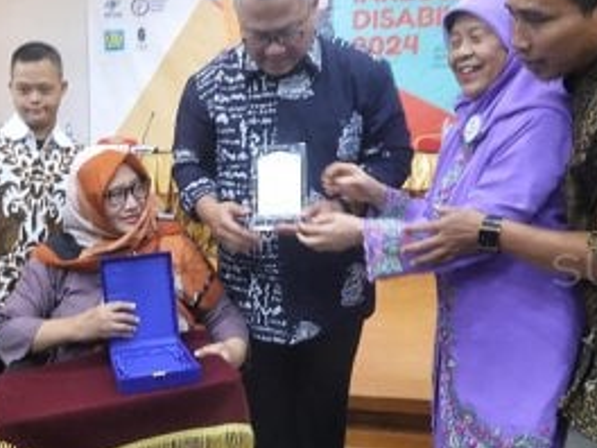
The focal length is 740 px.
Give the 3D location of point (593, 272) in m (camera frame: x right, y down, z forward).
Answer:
(0.50, 0.09, 1.45)

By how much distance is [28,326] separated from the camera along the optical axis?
1506mm

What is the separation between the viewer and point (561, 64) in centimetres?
146

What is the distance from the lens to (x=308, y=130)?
6.09 feet

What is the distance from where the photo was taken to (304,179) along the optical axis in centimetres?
170

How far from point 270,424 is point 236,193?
644mm

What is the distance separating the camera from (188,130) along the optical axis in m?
1.93

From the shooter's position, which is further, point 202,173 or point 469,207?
point 202,173

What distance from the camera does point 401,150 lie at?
6.43 feet

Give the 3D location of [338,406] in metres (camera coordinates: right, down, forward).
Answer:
(0.10, 0.49, 2.04)

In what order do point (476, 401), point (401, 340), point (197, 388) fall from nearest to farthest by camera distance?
point (197, 388) < point (476, 401) < point (401, 340)

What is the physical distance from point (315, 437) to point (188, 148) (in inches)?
34.0

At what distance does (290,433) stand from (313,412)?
0.36 feet

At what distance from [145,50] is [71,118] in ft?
2.61

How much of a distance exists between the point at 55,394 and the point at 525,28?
3.57 feet

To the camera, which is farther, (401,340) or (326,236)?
(401,340)

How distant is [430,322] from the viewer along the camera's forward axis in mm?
3636

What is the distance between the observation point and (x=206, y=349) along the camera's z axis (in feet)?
5.17

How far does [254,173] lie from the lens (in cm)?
183

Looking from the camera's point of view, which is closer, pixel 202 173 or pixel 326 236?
pixel 326 236

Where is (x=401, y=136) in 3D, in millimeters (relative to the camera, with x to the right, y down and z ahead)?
(239, -212, 1961)

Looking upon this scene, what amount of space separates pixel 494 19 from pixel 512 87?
0.53 feet

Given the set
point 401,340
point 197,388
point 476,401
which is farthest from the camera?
point 401,340
